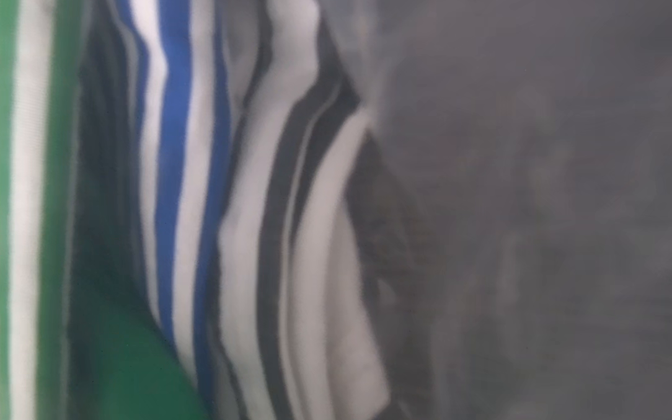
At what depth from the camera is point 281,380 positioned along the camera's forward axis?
7.5 cm

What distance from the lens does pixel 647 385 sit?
2.89 inches

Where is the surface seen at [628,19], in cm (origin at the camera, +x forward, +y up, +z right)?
(7.3, 2.4, 3.9)

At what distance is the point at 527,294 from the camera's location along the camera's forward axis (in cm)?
7.9

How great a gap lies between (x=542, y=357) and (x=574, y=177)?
0.03 metres

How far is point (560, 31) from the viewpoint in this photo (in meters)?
0.08

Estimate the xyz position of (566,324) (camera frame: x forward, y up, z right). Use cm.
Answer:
(7.7, -1.8, 3.7)

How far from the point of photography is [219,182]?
7.4 centimetres

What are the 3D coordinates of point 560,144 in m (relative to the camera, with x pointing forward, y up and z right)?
(0.077, 0.009, 0.034)

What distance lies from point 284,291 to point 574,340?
0.159ft

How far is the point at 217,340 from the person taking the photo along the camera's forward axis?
74mm

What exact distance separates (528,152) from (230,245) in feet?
0.17

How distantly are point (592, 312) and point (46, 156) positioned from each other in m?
0.10

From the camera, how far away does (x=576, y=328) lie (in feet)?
0.25

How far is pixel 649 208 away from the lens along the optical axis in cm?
7.3

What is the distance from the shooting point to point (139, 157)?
0.07m

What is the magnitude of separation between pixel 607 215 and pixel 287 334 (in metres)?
0.05

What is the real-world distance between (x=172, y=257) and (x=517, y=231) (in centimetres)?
6.1
